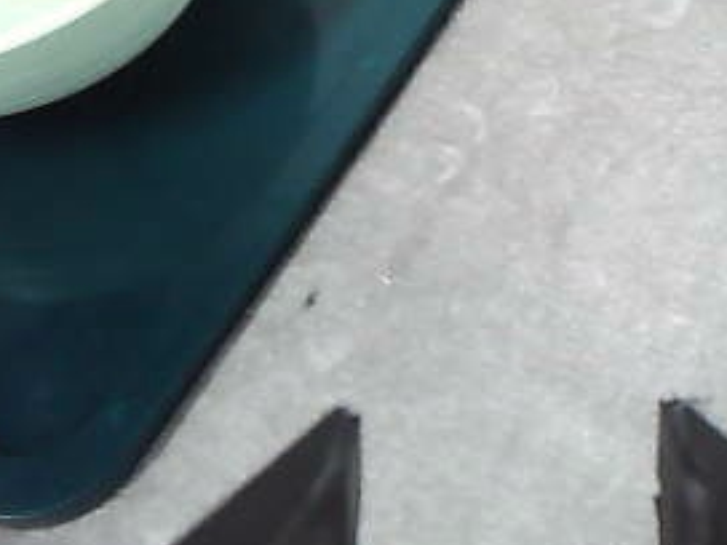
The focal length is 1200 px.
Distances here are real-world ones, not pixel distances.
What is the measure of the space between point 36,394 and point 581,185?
0.130 m

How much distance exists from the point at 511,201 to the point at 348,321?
4.7 cm

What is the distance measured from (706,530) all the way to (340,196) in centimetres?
19.7

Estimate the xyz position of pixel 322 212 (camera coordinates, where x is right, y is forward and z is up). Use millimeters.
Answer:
(-10, 288, 14)

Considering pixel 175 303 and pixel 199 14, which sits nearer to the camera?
pixel 175 303

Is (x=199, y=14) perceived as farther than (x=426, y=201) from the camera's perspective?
Yes

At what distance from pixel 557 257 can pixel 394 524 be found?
6.9 centimetres

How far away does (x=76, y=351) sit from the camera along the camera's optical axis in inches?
10.97

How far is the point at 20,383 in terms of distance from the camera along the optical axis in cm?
27.7

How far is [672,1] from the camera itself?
0.298m

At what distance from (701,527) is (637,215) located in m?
0.184

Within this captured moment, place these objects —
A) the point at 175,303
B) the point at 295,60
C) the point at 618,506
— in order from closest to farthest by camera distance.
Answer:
the point at 618,506
the point at 175,303
the point at 295,60

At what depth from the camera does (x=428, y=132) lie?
0.959 feet

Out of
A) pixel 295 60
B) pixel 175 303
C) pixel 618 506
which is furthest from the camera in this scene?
pixel 295 60

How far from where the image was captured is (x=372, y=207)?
0.287 m

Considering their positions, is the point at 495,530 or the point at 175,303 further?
the point at 175,303

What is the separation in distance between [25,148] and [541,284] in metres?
0.128

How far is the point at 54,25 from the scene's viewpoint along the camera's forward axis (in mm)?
238

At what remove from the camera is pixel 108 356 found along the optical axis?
0.277m

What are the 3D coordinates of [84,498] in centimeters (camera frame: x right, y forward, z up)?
(-5.6, 26.3, -4.6)

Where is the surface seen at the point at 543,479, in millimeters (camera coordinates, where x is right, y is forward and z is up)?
(38, 258, -44)

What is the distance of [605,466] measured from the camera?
10.13 inches

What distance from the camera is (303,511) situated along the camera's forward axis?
0.339ft
